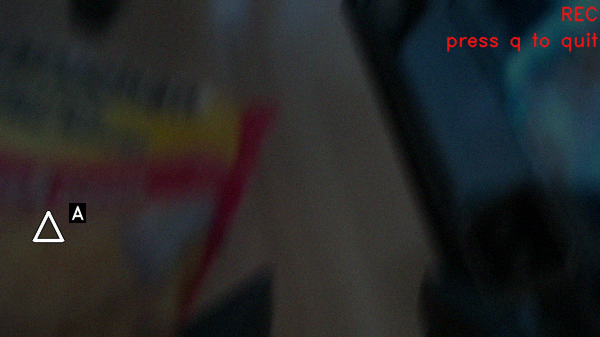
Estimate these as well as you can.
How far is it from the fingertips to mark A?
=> ~82 millimetres
